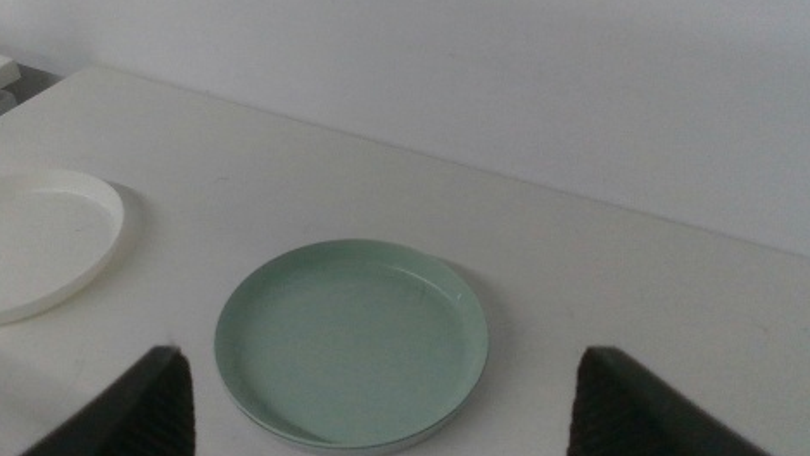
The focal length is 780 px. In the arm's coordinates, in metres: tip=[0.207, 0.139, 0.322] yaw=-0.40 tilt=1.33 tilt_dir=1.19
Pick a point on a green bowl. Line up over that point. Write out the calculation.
Green bowl: at (353, 344)
Going straight down, the gripper lands: below the picture
Error right in the picture ≈ -0.023 m
Error up in the picture ≈ 0.303 m
Picture right, in the arm's axes = (cos(yaw), sin(yaw)) = (cos(-0.40), sin(-0.40)) = (0.921, -0.389)
Picture up, in the arm's axes = (-sin(yaw), cos(yaw)) = (0.389, 0.921)
Move = error right × picture right + error up × picture up = -0.023 × (0.921, -0.389) + 0.303 × (0.389, 0.921) = (0.097, 0.288) m
Target = tip + move = (0.207, 0.139) + (0.097, 0.288) = (0.304, 0.427) m
Distance to move = √(0.097² + 0.288²) = 0.304 m
Lined up already (within 0.02 m)? 0.304 ≥ 0.02, so no
